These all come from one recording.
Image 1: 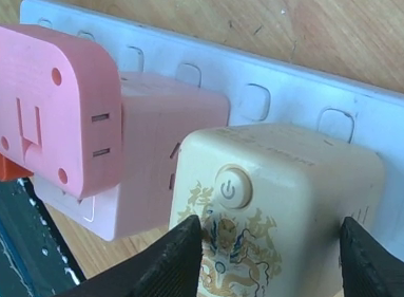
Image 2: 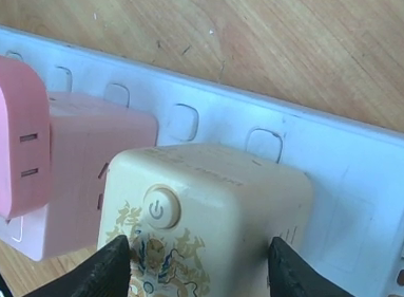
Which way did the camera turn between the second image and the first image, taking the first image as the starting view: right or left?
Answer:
right
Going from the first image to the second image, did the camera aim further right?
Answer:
yes
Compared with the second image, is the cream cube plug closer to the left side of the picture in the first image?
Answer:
no
